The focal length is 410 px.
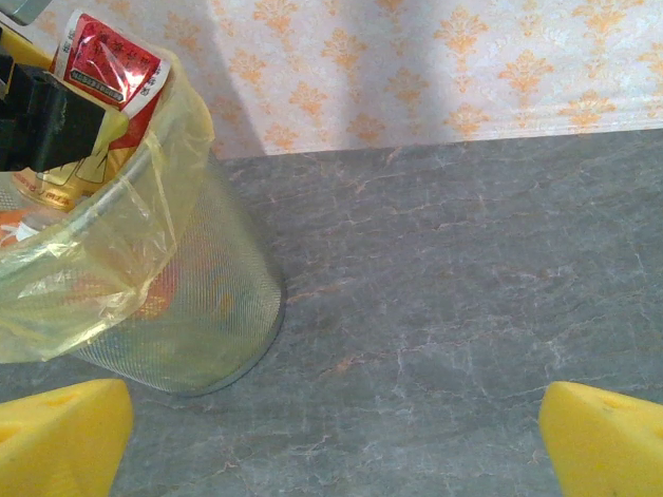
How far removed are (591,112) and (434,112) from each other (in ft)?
0.627

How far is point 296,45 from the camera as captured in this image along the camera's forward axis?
527mm

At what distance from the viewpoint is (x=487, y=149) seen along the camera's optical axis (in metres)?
0.560

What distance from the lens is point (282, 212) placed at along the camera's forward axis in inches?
23.98

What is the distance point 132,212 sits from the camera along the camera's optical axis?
0.267m

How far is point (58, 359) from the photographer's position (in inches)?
22.57

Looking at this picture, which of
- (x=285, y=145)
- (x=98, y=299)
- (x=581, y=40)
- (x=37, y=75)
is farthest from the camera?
(x=285, y=145)

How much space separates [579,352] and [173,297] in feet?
1.193

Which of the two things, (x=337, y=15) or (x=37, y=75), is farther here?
(x=337, y=15)

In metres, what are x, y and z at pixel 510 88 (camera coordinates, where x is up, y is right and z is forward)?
(0.199, 0.222, 0.504)

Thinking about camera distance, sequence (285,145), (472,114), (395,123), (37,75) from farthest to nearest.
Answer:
(285,145)
(395,123)
(472,114)
(37,75)

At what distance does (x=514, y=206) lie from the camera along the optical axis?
0.493 meters

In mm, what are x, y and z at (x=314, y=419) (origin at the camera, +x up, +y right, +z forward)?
(-172, -18, 417)

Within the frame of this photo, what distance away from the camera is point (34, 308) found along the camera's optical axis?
0.881ft

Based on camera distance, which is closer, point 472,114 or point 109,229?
point 109,229

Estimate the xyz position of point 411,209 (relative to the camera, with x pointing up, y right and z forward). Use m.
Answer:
(0.051, 0.104, 0.539)

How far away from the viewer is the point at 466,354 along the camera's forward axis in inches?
16.09

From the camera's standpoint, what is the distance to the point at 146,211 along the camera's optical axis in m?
0.274

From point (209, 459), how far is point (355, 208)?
1.141ft

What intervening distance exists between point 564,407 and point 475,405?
326 mm

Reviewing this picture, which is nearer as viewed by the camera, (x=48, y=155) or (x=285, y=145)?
(x=48, y=155)

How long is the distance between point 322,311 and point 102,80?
1.040 feet

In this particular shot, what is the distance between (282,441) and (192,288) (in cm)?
18.6
